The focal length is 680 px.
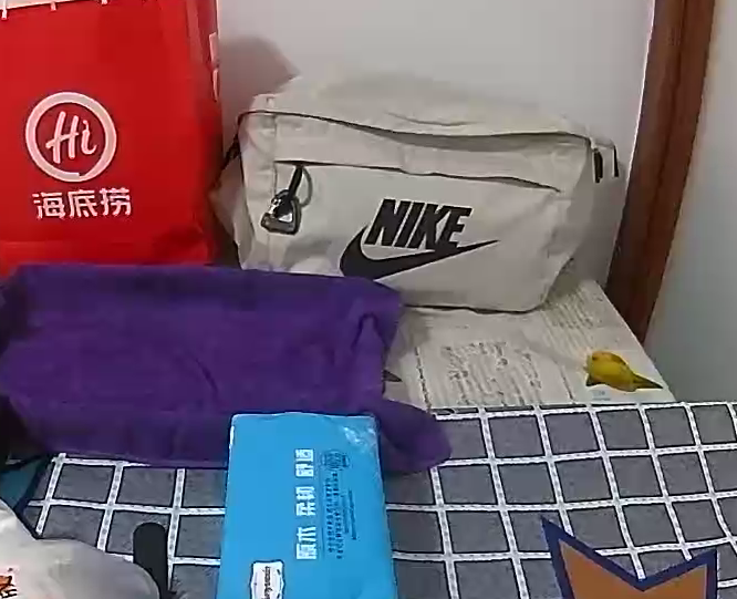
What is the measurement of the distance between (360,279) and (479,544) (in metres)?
0.270

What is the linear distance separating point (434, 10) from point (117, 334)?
1.522 ft

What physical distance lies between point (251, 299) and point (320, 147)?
148mm

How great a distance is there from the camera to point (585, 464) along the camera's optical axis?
45.9 cm

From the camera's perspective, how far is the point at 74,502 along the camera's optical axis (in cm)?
39.4

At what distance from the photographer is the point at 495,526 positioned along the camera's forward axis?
41.3 centimetres

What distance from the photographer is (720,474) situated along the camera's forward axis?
460 mm

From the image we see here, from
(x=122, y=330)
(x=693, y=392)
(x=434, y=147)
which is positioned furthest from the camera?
(x=693, y=392)

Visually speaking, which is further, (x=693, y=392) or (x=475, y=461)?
(x=693, y=392)

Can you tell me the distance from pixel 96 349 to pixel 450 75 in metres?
0.467

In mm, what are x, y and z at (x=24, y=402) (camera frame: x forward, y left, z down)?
(414, 230, 66)

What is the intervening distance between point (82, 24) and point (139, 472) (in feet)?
1.212

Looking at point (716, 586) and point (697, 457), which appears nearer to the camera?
point (716, 586)

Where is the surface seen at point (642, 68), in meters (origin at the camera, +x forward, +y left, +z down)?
(0.739, -0.334, -0.281)

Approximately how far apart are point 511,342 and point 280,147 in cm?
26.7

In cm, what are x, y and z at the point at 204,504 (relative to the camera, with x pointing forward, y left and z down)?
(40.8, 10.3, 12.9)

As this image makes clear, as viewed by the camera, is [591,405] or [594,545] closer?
[594,545]

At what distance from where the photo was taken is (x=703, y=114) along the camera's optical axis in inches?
27.53

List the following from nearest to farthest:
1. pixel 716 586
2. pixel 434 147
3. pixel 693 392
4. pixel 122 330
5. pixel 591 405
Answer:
1. pixel 716 586
2. pixel 591 405
3. pixel 122 330
4. pixel 434 147
5. pixel 693 392

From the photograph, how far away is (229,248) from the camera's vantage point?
2.180ft

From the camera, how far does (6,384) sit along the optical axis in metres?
0.479

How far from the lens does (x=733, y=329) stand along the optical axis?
67.1 cm

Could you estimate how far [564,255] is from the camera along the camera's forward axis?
2.181 ft
